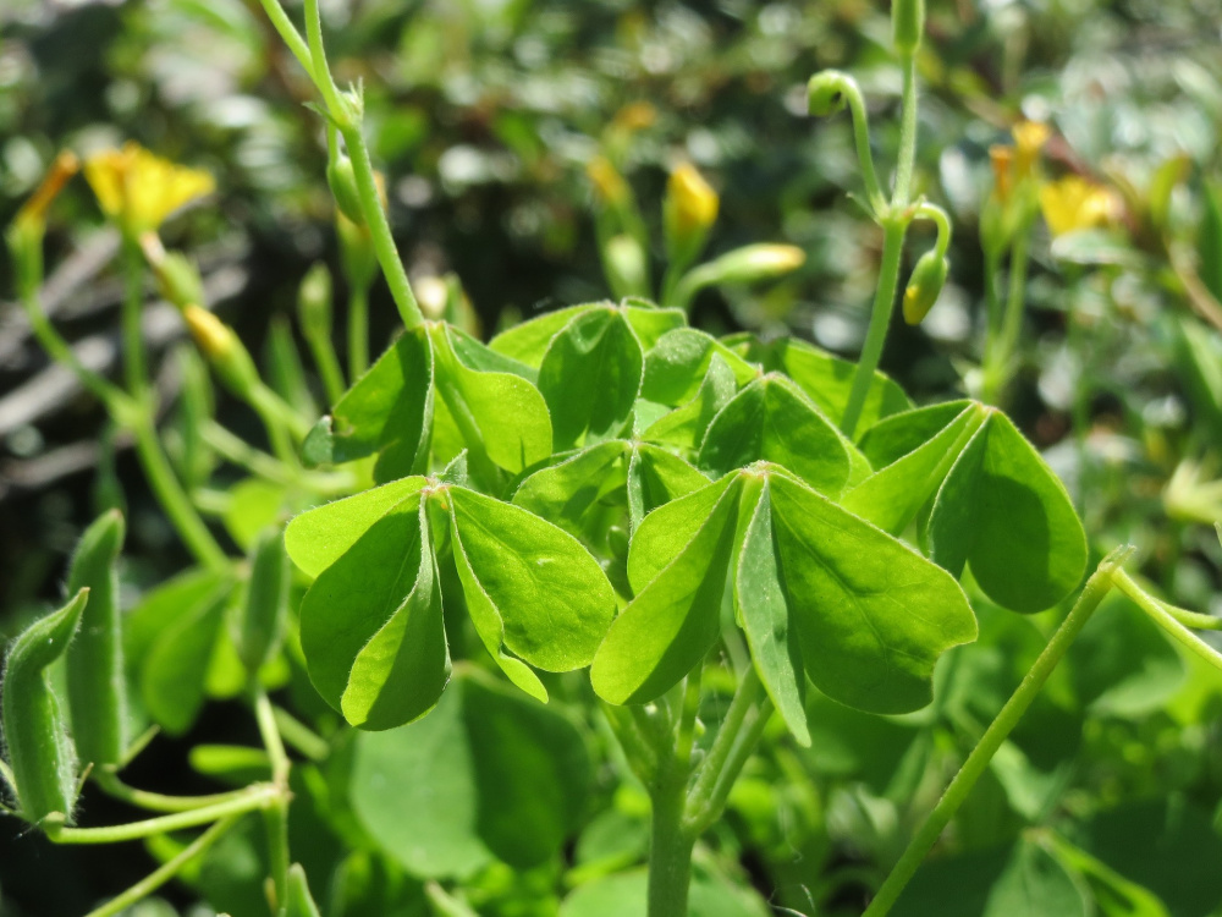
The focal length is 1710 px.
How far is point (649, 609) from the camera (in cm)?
7.9
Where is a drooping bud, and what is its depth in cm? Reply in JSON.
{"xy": [755, 263], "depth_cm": 12.5}
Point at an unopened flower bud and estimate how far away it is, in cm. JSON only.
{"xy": [688, 213], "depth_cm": 12.9}
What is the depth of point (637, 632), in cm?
7.9
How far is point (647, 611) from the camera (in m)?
0.078
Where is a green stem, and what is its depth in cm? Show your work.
Pixel: (163, 823)
Edges: (50, 838), (282, 794)
Apparent size = sqrt((282 - 50)^2 + (838 - 794)^2) = 236 px
True size ≈ 1.2 cm
Distance from the camera = focal length * true size / apparent size = 1710 * 1.2 / 236 = 8.7 cm
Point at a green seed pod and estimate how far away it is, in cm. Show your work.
Pixel: (99, 647)
Edges: (97, 762), (99, 517)
Apparent size = sqrt((99 - 97)^2 + (762 - 517)^2) = 245 px
True size ≈ 1.3 cm
Distance from the camera = focal length * true size / apparent size = 1710 * 1.3 / 245 = 9.1 cm
